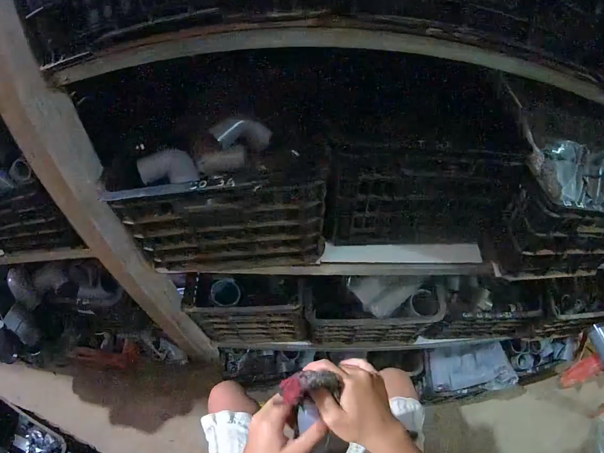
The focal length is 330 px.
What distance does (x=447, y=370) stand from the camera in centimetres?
84.6

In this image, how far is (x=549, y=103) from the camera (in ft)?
1.28

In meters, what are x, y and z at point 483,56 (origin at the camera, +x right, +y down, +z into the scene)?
(0.182, -0.173, 0.258)

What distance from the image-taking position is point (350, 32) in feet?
0.84

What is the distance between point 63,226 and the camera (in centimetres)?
47.0

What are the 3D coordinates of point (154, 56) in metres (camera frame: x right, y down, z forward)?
(-0.140, -0.167, 0.262)

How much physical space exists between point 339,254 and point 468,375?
64.9 cm

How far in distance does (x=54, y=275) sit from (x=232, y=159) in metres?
0.58

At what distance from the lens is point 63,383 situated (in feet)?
3.18

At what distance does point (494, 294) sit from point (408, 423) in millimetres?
428

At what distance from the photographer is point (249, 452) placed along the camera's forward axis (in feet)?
0.91

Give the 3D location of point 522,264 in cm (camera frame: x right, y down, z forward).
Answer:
(39.6, 6.2, 48.6)

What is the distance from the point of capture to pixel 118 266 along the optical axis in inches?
22.46

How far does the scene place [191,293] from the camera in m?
0.71

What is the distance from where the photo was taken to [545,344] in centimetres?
82.4

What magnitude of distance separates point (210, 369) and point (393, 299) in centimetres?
63.1

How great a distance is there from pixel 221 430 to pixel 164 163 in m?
0.48
